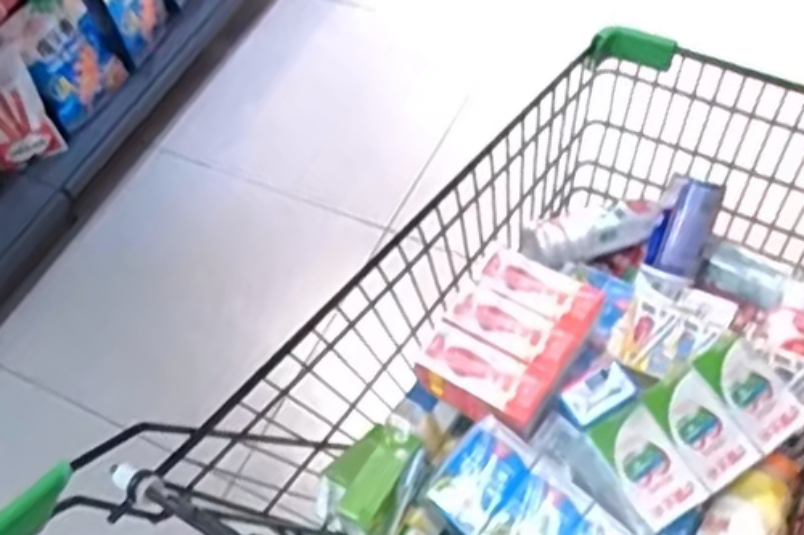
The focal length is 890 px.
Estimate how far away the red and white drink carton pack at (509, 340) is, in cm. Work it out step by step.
Endpoints: (551, 269), (464, 414)
True size ≈ 17.6 cm
Size in pixels = √((551 - 464)² + (414 - 269)²) = 169 px
Depth = focal length · true size / size in pixels = 890 · 17.6 / 169 = 92.7 cm
